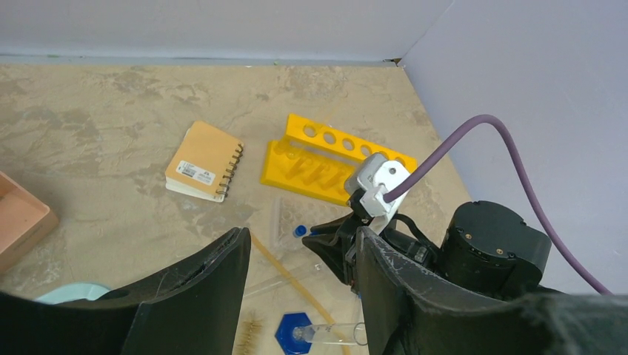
How far is the spiral notebook located at (204, 161) from where the picture was taken? Answer in mm. 454 mm
What's the grasp width for the spiral notebook located at (204, 161)? Answer in mm. 84 mm
